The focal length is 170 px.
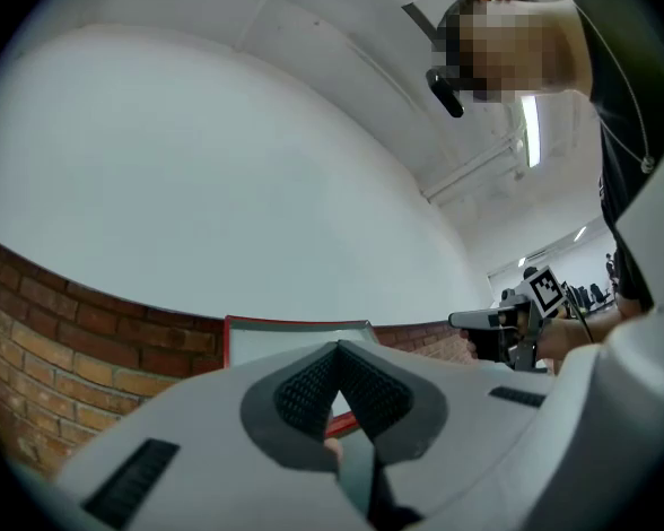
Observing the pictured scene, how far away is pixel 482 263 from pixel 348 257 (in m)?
3.474

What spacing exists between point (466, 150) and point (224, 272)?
286.4 cm

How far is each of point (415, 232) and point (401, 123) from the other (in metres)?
1.240

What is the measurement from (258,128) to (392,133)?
1.572m

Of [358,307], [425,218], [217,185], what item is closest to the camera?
[217,185]

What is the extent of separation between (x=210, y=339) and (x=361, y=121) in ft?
6.353

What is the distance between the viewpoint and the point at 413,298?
2.460 feet

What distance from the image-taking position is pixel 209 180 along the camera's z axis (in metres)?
0.336

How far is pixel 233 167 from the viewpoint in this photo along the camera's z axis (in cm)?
38.7

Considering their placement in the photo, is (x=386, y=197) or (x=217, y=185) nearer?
(x=217, y=185)

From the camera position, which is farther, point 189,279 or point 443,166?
point 443,166

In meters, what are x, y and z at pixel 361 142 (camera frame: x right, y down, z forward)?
(0.228, -0.952, 1.127)

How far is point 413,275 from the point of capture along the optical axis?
0.831 meters

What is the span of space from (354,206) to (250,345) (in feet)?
2.047

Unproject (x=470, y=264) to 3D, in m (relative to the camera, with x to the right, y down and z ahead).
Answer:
(2.562, 0.017, 2.631)

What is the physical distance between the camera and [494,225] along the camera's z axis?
2.478 metres

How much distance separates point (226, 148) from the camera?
387 millimetres

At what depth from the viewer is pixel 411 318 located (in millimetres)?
680

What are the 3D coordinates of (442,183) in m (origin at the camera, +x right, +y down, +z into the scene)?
(1.297, -0.958, 1.659)

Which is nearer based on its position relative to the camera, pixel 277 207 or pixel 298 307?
pixel 298 307

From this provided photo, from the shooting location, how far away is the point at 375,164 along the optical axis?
1.105 meters

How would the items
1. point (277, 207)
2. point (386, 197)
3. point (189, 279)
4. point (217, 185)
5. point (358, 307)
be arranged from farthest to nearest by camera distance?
point (386, 197) > point (358, 307) > point (277, 207) > point (217, 185) > point (189, 279)

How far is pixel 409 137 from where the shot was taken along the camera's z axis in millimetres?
1464
